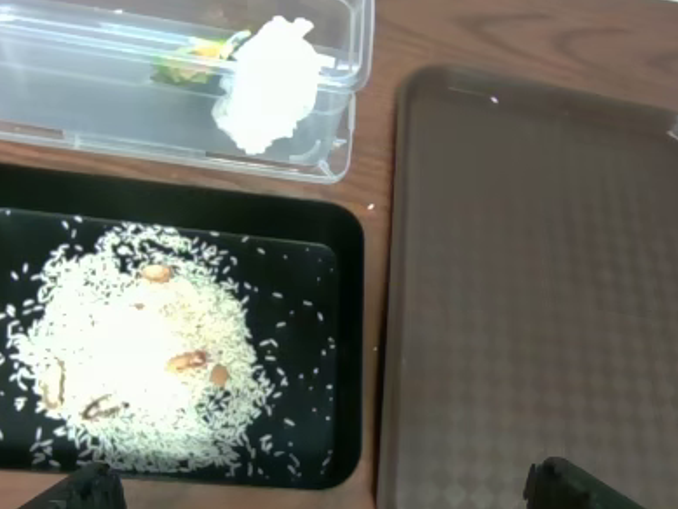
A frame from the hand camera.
L/R of the brown serving tray at pixel (583, 347) w.r.t. gripper: Right.
the brown serving tray at pixel (583, 347) approach depth from the jaw tips: 0.281 metres.
lens-to-black tray at pixel (295, 237) distance: 0.411 metres.
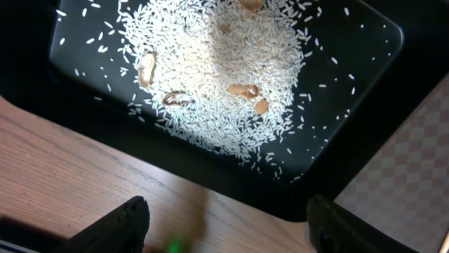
L/R of the black tray at pixel (39, 86) w.r.t. gripper: Left.
the black tray at pixel (39, 86) approach depth from the jaw tips: 0.102 metres.
